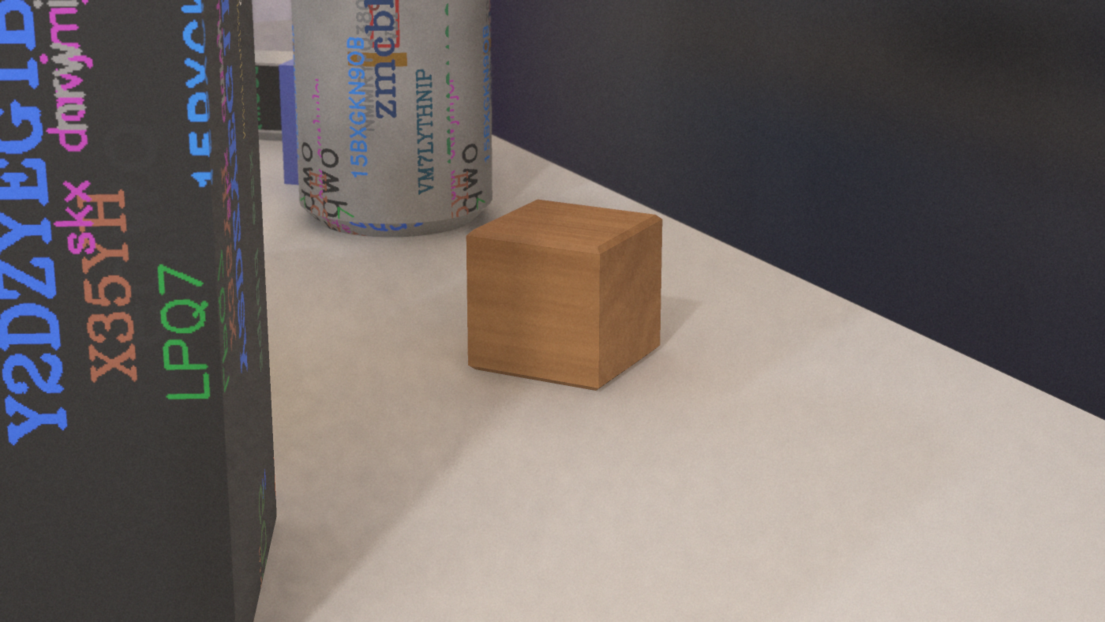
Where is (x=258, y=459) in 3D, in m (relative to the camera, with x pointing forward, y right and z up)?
(0.356, -0.056, -0.028)

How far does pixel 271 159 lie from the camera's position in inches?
27.50

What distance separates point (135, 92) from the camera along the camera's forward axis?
28.9 centimetres

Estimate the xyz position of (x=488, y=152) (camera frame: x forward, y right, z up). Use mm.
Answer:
(606, -21, 51)

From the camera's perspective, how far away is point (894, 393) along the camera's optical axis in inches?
18.15

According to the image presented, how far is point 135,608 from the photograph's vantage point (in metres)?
0.315

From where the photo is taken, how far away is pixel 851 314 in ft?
1.709

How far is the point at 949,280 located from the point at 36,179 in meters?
0.453

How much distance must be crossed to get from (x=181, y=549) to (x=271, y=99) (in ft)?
1.402

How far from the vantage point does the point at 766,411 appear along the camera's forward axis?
44.9 cm

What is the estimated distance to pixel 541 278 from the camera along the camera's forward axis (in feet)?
1.507

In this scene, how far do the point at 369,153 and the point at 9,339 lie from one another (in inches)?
11.38

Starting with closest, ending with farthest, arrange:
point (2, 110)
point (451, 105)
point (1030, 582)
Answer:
point (2, 110)
point (1030, 582)
point (451, 105)

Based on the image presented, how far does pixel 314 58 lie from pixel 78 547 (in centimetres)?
29.5

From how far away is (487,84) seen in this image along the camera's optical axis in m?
0.599

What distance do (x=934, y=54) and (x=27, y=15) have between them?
1.474 feet

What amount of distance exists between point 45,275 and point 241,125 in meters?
0.053

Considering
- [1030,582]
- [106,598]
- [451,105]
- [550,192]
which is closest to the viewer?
[106,598]

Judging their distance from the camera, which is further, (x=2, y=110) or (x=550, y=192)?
(x=550, y=192)

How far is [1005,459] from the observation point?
0.421 metres

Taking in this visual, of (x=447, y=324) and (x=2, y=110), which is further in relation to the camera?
(x=447, y=324)

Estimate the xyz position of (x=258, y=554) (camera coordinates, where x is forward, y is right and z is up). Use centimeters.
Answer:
(35.4, -5.5, -4.6)
